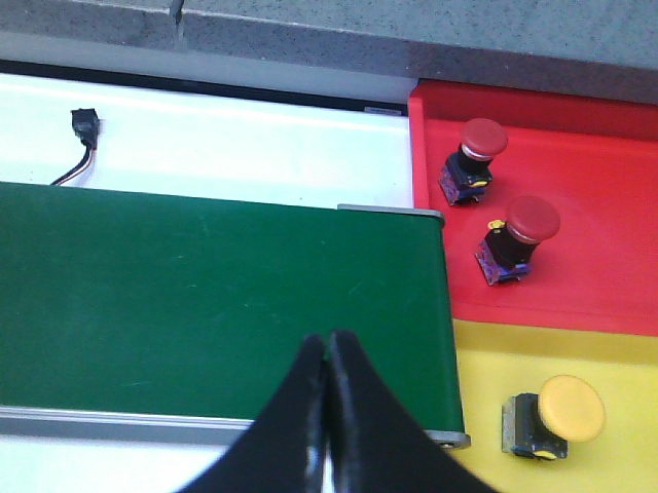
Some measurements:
> Would the NumPy slice img[:, :img.shape[1] // 2] include the yellow button at pixel 572,411?
no
> If the image gets a direction arrow showing which way the yellow button at pixel 572,411 must move to reach the gripper, does it point right or left?
left
